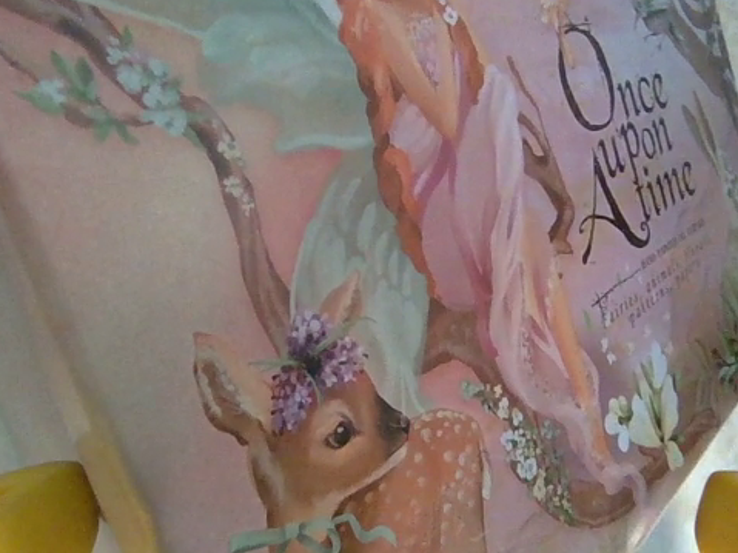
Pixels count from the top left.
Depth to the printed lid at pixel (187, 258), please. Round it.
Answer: 8 centimeters
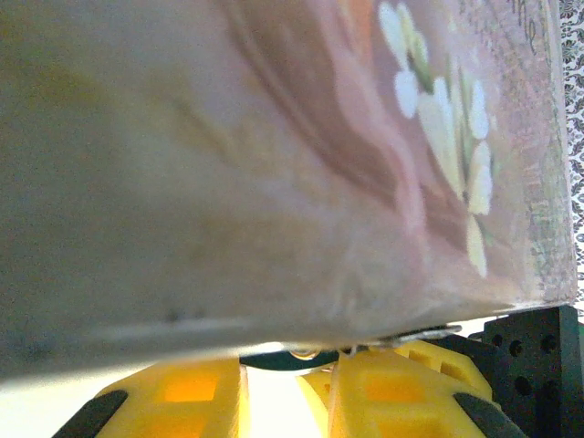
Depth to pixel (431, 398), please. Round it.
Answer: 6 centimeters
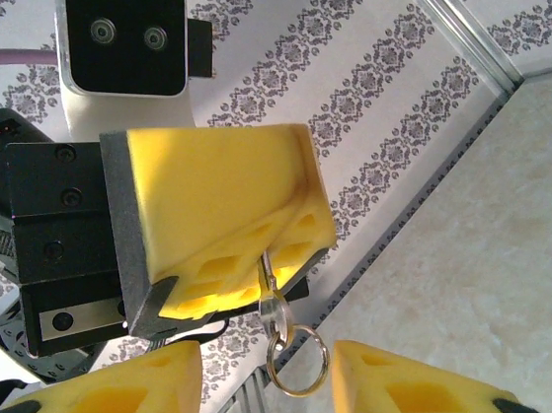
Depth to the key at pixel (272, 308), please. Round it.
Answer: 9 centimeters
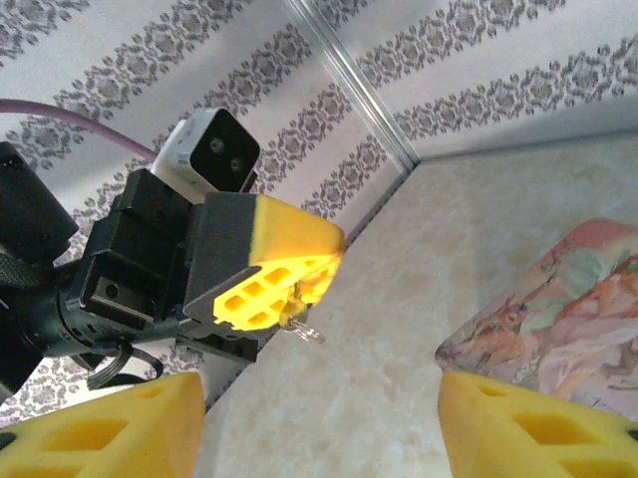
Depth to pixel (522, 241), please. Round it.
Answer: 47 centimeters
